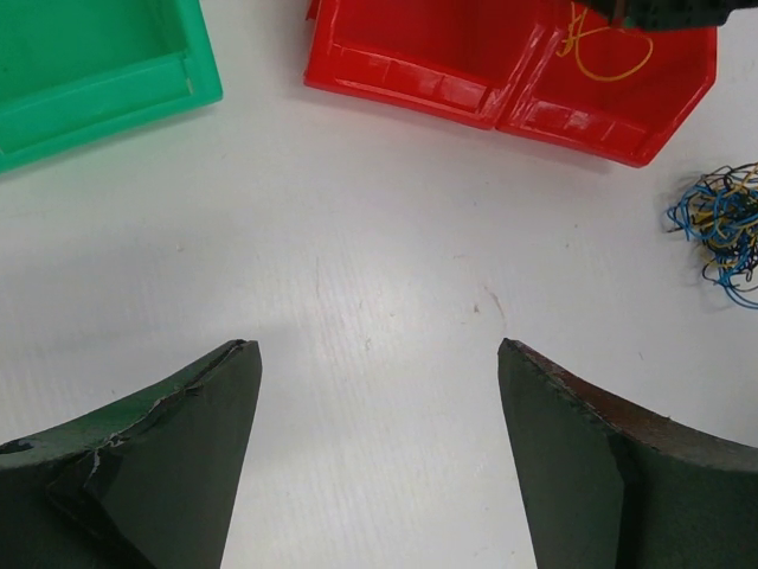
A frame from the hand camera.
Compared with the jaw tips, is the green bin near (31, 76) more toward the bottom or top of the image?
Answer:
top
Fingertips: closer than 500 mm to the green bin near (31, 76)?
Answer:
yes
